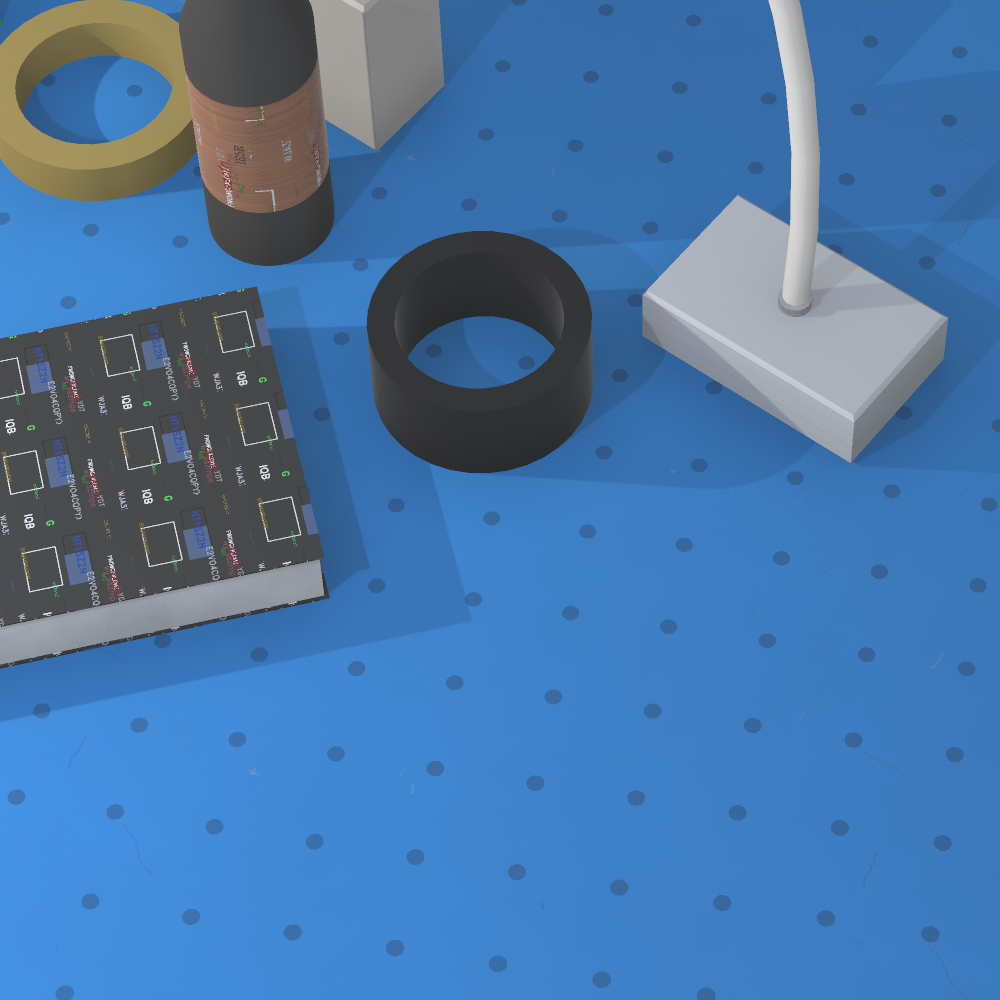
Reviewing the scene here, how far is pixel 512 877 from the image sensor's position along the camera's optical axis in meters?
1.57

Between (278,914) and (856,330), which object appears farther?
(856,330)

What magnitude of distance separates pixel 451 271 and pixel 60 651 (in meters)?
0.25

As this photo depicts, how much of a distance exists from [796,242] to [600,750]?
24.6 cm

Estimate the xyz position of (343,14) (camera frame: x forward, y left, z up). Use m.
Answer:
(1.723, 0.072, 0.223)

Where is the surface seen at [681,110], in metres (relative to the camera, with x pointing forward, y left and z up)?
(1.803, -0.087, 0.187)

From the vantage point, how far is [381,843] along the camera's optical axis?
62.31 inches

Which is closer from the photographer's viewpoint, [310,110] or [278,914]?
[278,914]

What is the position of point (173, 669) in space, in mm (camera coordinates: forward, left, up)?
(1634, 142, -74)

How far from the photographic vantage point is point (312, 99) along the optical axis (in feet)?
5.52

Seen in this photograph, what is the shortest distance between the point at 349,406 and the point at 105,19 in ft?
0.82

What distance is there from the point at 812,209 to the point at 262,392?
10.15 inches

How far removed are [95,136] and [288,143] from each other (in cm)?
15.3

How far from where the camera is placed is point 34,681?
163.3 centimetres

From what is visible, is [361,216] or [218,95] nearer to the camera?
[218,95]

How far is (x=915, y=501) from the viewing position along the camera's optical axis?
1672mm

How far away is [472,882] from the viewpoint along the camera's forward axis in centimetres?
157.1

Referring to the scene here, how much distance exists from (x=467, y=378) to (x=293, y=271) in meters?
0.10

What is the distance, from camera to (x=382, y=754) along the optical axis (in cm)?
160.7

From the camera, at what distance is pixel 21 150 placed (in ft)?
5.81

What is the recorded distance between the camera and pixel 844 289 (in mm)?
1695
